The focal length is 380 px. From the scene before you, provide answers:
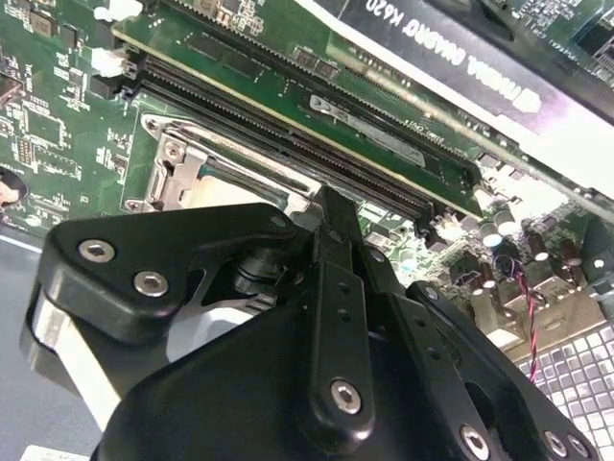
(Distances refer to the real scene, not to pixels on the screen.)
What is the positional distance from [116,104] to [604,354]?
236mm

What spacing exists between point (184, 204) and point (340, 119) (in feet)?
0.318

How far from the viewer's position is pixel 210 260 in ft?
0.310

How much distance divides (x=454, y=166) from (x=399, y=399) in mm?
105

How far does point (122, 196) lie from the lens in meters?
0.198

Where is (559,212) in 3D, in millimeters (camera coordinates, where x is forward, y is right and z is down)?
(173, 117, -7)

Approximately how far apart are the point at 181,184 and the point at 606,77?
0.558 ft

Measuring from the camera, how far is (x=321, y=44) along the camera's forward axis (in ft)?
0.437

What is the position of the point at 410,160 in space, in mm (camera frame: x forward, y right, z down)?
(137, 38, -24)

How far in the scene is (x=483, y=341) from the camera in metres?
0.108

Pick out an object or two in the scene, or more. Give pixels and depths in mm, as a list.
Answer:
- long green card (317,96): 133 mm

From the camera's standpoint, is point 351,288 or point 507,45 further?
point 351,288

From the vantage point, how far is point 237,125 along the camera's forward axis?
156mm

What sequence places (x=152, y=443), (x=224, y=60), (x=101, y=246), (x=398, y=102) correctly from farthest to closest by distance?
(x=398, y=102) → (x=224, y=60) → (x=101, y=246) → (x=152, y=443)

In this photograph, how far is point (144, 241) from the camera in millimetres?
81

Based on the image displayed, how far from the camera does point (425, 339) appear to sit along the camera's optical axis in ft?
0.290

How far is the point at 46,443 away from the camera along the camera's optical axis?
179 millimetres

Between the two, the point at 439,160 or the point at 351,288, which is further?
the point at 439,160
